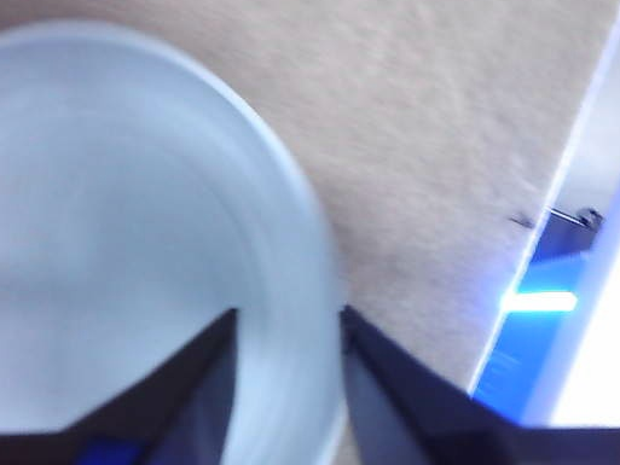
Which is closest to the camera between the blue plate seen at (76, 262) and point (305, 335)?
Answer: point (305, 335)
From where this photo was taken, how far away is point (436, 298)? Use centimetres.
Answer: Roughly 20.8 centimetres.
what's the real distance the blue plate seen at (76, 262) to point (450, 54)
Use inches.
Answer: Best guess: 6.5 inches.
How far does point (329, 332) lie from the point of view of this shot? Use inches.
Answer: Close to 8.0 inches.
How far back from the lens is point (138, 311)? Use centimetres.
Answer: Looks like 20.4 centimetres.
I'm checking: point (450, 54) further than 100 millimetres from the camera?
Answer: Yes
